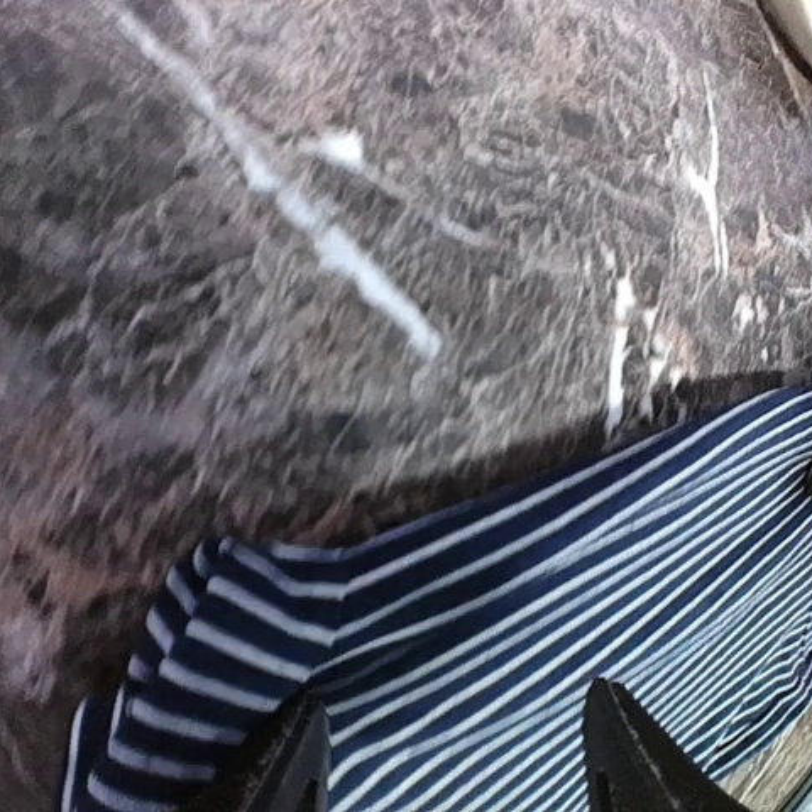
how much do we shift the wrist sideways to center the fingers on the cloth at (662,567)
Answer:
right: 5.7 centimeters
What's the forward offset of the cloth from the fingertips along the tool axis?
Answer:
about 5.5 centimeters
